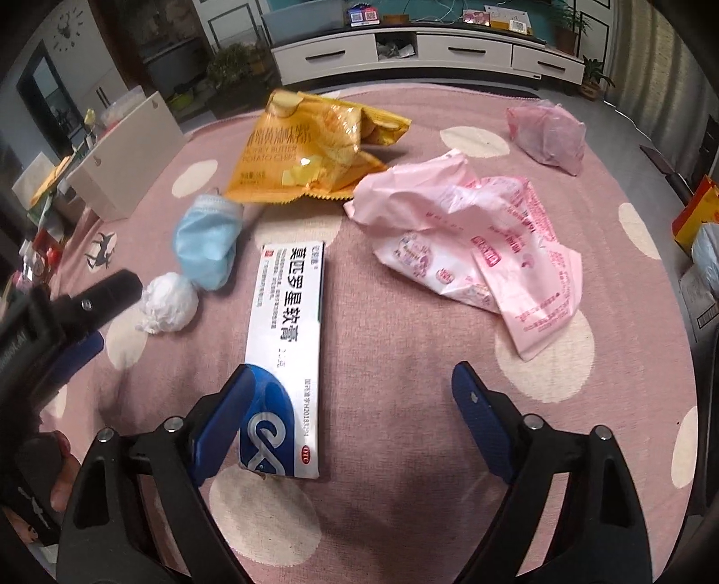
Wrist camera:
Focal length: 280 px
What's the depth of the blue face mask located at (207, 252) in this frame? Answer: 0.167 m
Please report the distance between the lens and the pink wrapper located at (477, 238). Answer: 0.137 m
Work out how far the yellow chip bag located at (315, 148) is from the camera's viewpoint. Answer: 0.174 m
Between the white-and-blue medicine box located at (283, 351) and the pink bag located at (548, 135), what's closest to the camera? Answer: the white-and-blue medicine box
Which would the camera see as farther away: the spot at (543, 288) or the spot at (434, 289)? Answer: the spot at (434, 289)
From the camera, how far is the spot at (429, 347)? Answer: 0.144 m
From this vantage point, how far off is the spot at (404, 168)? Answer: 0.136 m
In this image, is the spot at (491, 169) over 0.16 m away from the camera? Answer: yes
